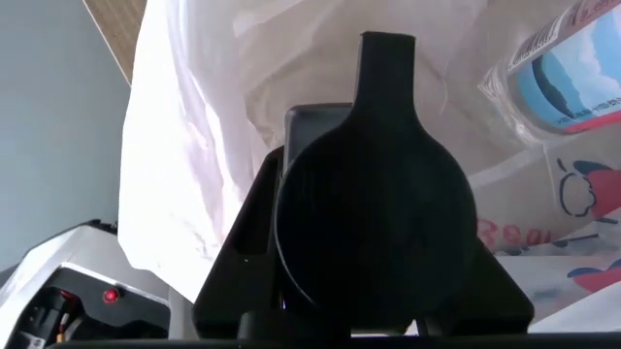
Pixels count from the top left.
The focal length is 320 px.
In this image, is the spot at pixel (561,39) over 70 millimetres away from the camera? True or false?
True
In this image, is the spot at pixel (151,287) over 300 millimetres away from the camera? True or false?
True
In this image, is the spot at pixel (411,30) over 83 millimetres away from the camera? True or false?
True
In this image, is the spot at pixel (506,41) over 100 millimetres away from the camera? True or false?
True
